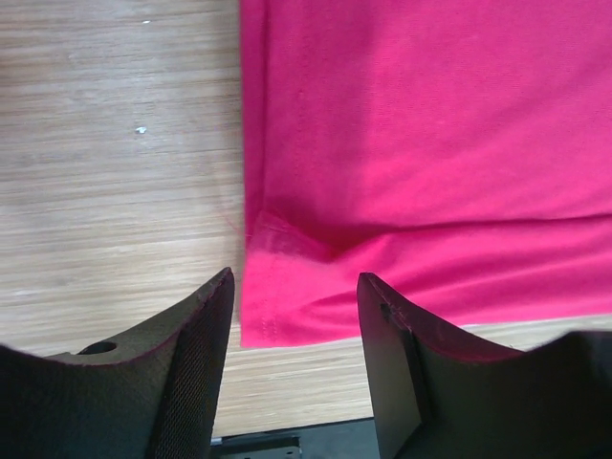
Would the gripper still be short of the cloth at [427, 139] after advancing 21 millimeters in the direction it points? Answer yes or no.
yes
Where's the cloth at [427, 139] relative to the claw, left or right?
Right for the cloth at [427, 139].
